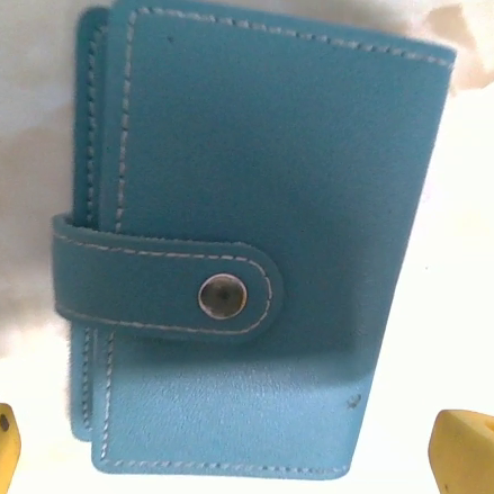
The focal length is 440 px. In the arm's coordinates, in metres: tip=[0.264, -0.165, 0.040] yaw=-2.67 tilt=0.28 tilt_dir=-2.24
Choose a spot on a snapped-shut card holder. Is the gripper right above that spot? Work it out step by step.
Snapped-shut card holder: at (251, 185)
Spot straight below the gripper: (211, 395)
Gap right in the image ≈ 0.008 m
Gap up in the image ≈ 0.050 m
Image right, in the arm's axes = (cos(yaw), sin(yaw)) = (cos(-2.67), sin(-2.67)) = (-0.891, -0.454)
Image up, in the arm's axes = (-sin(yaw), cos(yaw)) = (0.454, -0.891)
Move = gap right × image right + gap up × image up = 0.008 × (-0.891, -0.454) + 0.050 × (0.454, -0.891) = (0.016, -0.048) m
Goal = tip + move = (0.264, -0.165) + (0.016, -0.048) = (0.280, -0.213) m
Length of the move = √(0.016² + (-0.048)²) = 0.051 m
Lined up (within 0.02 m)? 0.051 ≥ 0.02, so no
